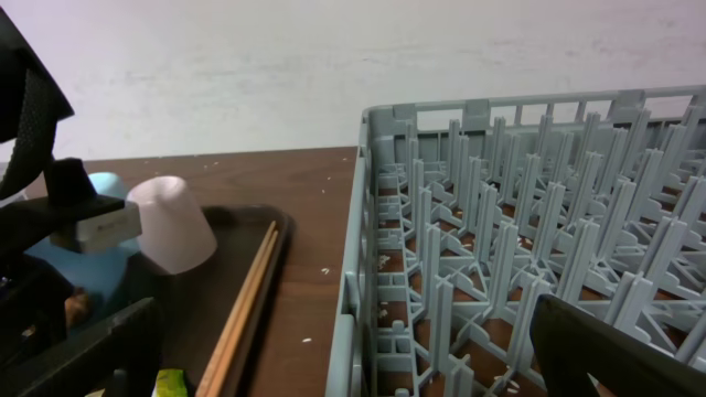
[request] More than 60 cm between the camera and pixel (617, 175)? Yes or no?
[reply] No
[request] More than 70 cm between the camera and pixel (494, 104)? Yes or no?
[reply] No
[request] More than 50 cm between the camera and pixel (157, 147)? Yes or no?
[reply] Yes
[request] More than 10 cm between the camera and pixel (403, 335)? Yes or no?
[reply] Yes
